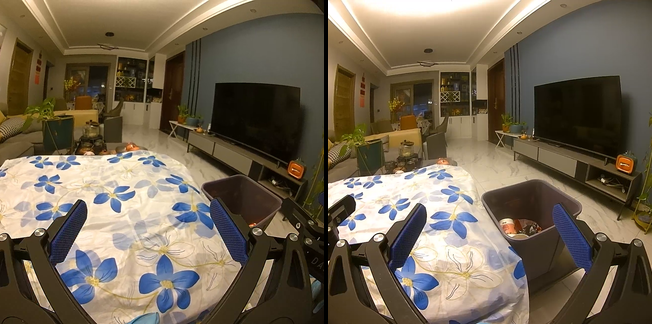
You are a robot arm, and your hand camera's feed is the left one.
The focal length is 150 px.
**What distance separates the spot at (160, 106) from the camera?**
4.51 m

**What distance separates the flowered cloth at pixel (106, 199) from the camera?**
0.34 m

**What distance separates the bin at pixel (244, 197) from the camera?**
0.54 m

**What distance separates the spot at (31, 245) from the camera?**
0.05 m

**What distance separates the spot at (230, 156) from the camera?**
1.75 m

**What distance separates the spot at (56, 78) from the camera?**
3.42 m

